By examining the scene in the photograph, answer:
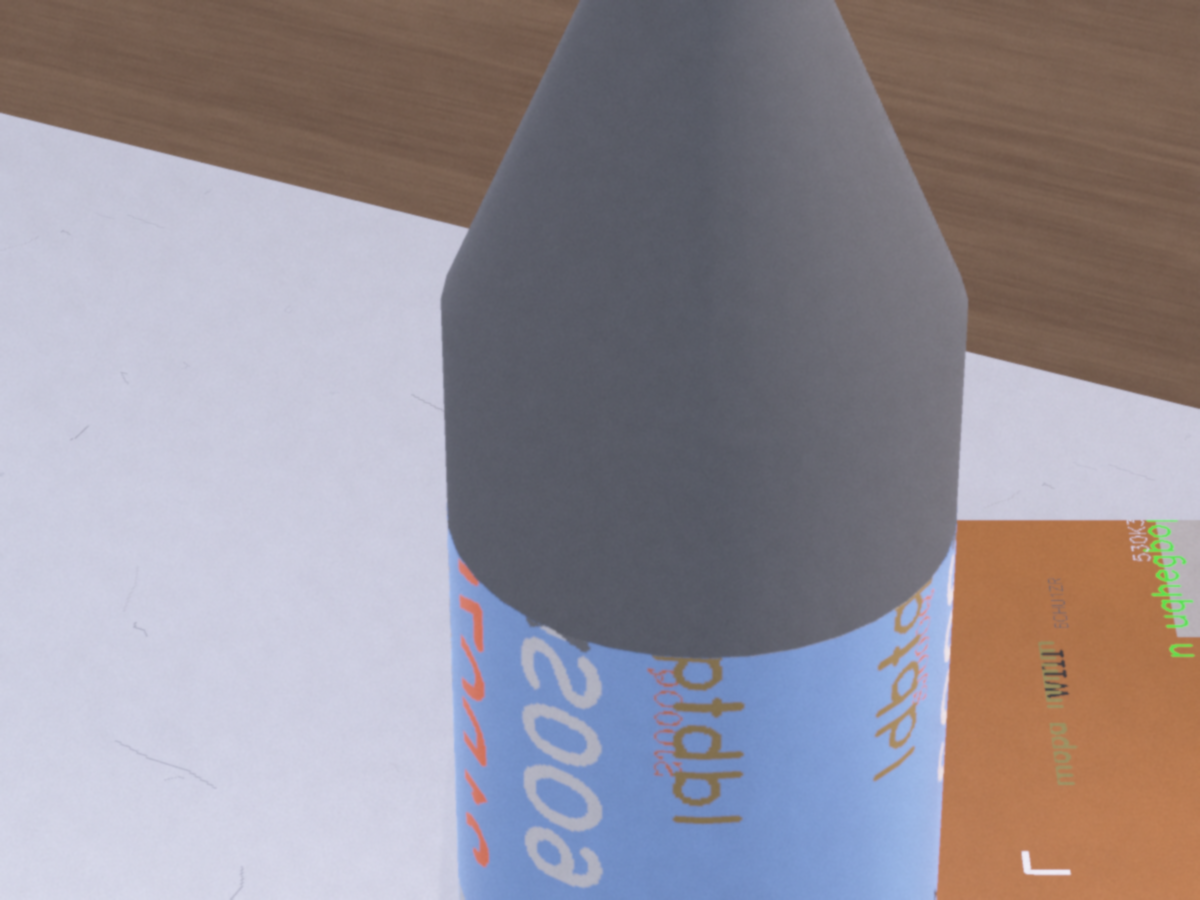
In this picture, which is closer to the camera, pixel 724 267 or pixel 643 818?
pixel 724 267

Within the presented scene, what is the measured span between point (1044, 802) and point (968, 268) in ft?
1.731

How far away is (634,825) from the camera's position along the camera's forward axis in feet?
1.921

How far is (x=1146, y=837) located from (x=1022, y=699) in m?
0.047

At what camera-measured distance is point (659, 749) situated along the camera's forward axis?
0.576 m

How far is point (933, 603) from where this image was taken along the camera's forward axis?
1.923ft

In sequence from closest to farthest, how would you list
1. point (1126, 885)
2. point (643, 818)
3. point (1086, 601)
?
point (643, 818)
point (1126, 885)
point (1086, 601)

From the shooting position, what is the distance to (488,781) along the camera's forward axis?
0.602m

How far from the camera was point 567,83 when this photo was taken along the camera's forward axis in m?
0.549

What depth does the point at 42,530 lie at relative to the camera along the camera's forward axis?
33.63 inches

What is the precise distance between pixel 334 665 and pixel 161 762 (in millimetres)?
45

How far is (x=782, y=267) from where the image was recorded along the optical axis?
0.544 meters

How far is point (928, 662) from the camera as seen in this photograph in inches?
23.28

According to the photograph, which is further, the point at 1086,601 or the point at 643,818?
the point at 1086,601

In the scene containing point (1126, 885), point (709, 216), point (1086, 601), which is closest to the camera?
point (709, 216)

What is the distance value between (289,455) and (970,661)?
167 mm

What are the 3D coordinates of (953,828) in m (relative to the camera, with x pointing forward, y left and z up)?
(0.756, -0.067, -0.071)

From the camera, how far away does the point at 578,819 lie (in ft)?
1.933

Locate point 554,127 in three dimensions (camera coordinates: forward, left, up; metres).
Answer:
(0.551, 0.006, 0.044)

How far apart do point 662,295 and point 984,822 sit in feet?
0.792

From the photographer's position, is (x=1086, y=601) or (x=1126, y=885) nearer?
(x=1126, y=885)

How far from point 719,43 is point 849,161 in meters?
0.026

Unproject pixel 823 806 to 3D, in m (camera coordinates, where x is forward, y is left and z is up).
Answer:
(0.587, -0.033, -0.052)
